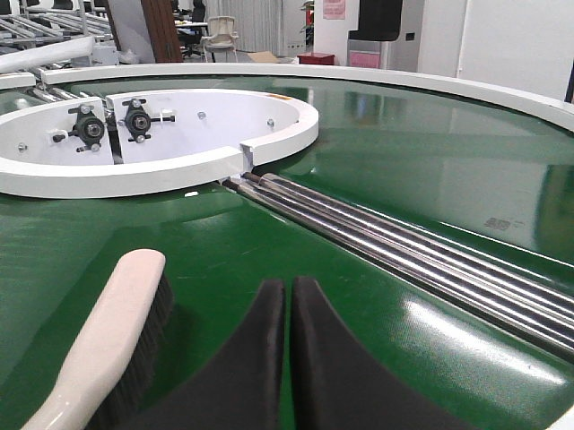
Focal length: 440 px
Q: Which is the closer of the two, the surface at [334, 117] or the surface at [351, 156]?
A: The surface at [351, 156]
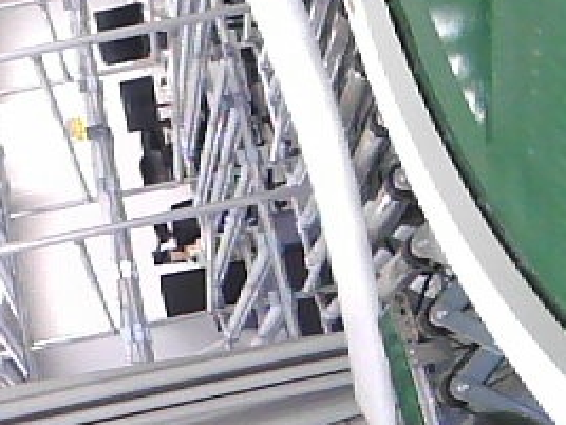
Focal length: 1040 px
Q: Which is the closer of the two, the surface at [529, 263] or the surface at [66, 400]?
A: The surface at [529, 263]
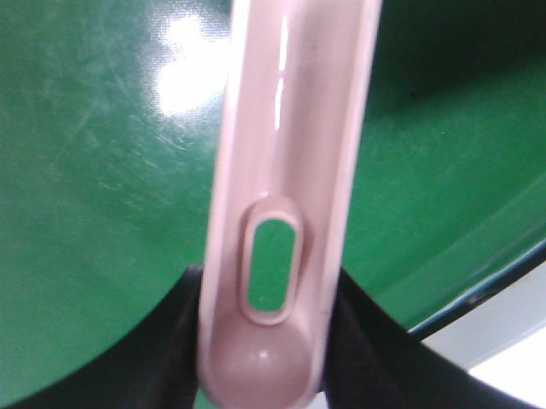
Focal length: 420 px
Q: Which is the closer of the two, the surface at [143, 361] or the surface at [281, 67]?
A: The surface at [143, 361]
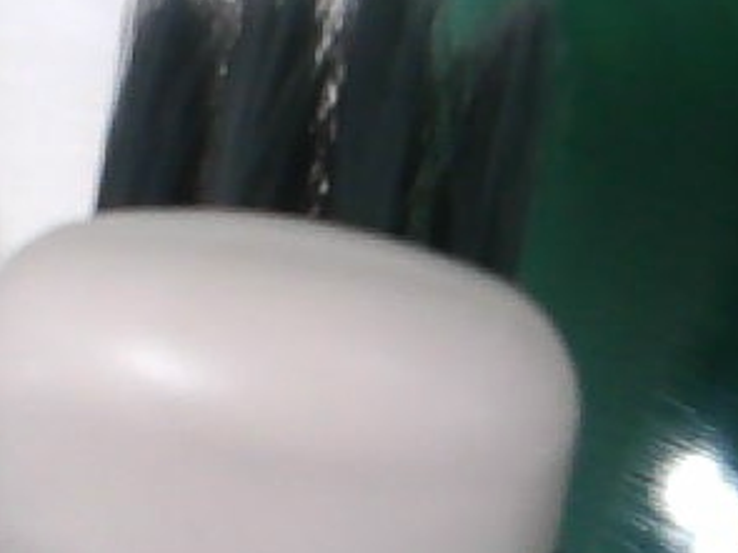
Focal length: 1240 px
Q: Which is the closer of the two, the surface at [138, 456] or the surface at [616, 326]?
A: The surface at [138, 456]
